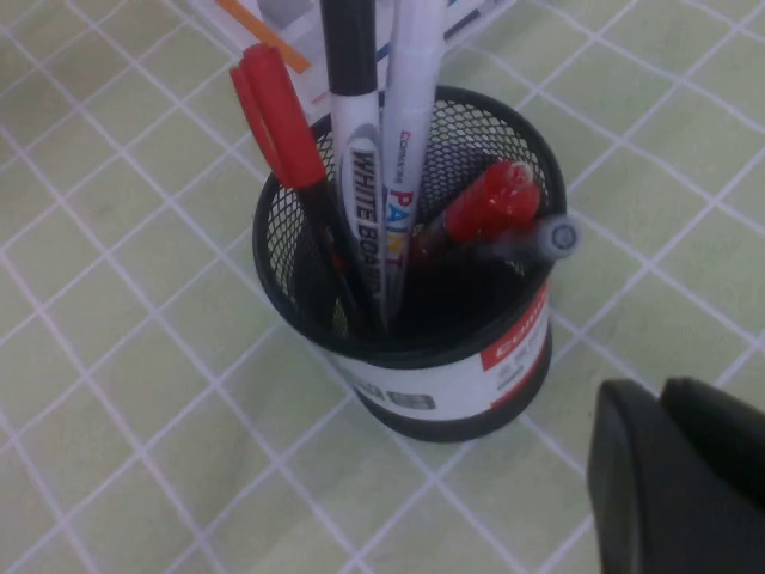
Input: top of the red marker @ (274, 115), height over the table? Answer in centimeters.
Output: 13.4
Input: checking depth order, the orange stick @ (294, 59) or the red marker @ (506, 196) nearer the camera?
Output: red marker
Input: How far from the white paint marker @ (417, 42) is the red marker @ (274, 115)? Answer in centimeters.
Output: 4.4
